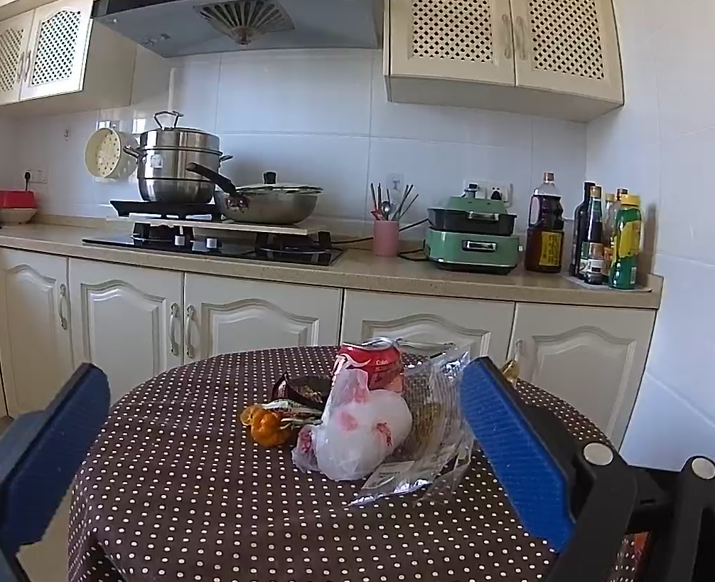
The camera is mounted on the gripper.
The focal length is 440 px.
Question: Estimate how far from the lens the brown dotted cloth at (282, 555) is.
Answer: Around 0.266 metres

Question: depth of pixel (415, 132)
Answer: Around 1.484 metres

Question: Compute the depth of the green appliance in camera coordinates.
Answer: Around 1.093 metres

